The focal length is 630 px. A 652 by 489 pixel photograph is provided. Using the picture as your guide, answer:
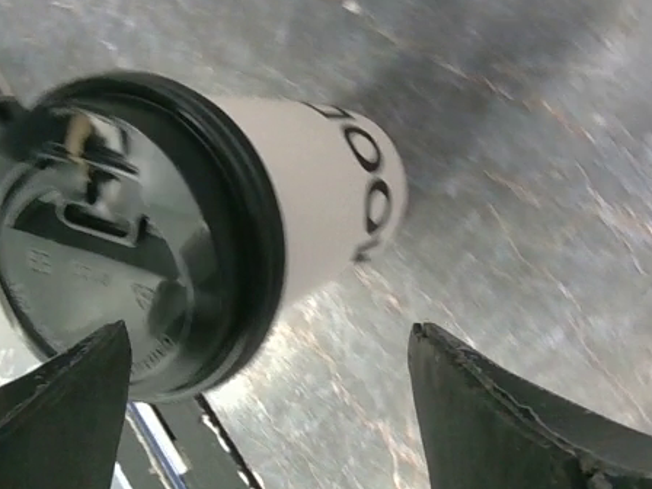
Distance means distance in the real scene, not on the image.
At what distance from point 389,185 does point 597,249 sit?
0.070 meters

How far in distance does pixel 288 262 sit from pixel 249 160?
28mm

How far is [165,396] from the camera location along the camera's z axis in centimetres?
16.3

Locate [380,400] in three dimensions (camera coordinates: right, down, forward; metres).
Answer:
(0.023, 0.066, 0.266)

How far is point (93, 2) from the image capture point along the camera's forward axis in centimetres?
33.4

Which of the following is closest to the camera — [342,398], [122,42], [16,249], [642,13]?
[16,249]

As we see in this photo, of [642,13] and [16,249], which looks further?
[642,13]

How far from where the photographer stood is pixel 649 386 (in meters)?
0.199

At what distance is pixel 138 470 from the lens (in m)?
0.400

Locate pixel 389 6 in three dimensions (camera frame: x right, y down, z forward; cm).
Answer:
(2.2, -8.4, 22.8)

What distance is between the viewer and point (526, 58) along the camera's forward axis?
202mm

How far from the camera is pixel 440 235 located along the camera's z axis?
9.17 inches

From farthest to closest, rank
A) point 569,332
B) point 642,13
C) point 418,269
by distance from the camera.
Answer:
point 418,269, point 569,332, point 642,13

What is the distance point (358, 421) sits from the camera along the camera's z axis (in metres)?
0.276

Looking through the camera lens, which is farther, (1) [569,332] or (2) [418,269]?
(2) [418,269]

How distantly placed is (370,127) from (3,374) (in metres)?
0.435

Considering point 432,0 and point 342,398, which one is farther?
point 342,398

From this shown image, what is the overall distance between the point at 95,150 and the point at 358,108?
4.87 inches

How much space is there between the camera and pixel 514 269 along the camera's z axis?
0.716 ft

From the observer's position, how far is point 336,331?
10.77 inches

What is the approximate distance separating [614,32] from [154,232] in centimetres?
14.0

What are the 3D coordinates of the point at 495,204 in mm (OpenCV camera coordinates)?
(57, -13, 218)

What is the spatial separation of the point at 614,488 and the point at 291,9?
9.03 inches
